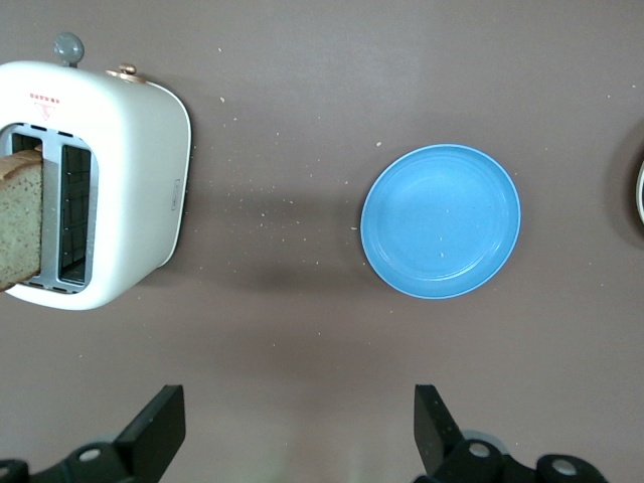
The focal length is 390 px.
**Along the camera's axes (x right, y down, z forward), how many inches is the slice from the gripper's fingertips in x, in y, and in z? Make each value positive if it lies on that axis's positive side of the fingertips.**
(-9.3, -4.9, 5.9)

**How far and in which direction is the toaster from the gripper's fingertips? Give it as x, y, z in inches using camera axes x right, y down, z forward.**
(-6.7, -6.3, 6.3)

